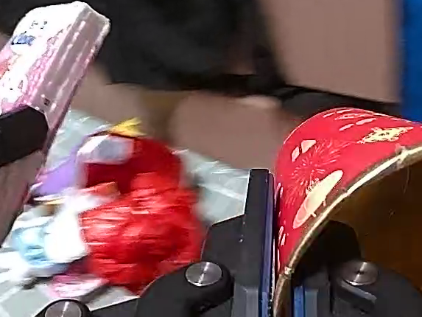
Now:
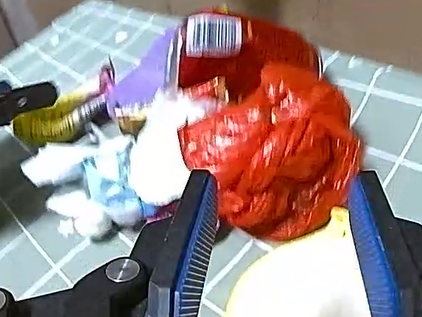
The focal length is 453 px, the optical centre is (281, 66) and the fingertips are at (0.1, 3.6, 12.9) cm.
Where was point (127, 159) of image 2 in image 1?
[46, 232]
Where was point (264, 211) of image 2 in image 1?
[133, 274]
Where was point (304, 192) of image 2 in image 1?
[162, 262]
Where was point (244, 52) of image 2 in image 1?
[131, 162]
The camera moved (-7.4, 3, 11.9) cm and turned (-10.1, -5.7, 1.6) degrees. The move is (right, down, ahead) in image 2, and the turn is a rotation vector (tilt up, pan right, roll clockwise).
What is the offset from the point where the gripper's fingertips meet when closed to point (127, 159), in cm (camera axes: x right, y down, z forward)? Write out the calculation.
In image 1: (46, 232)
Lens distortion: too large to triangulate
Estimated depth ≈ 26.1 cm
Right of the camera ≈ -9.3 cm
Down from the camera ≈ 5.7 cm
Offset = (right, down, depth) - fingertips = (-9.3, 5.7, 26.1) - (0.1, 3.6, 12.9) = (-9.4, 2.1, 13.2) cm
Would the fingertips close on that exact spot? no
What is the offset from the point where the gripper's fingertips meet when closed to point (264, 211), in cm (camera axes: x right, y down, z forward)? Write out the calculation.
In image 1: (133, 274)
Lens distortion: too large to triangulate
Estimated depth ≈ 24.7 cm
Right of the camera ≈ -0.9 cm
Down from the camera ≈ 8.2 cm
Offset = (right, down, depth) - fingertips = (-0.9, 8.2, 24.7) - (0.1, 3.6, 12.9) = (-1.0, 4.6, 11.8) cm
Would the fingertips close on that exact spot? no
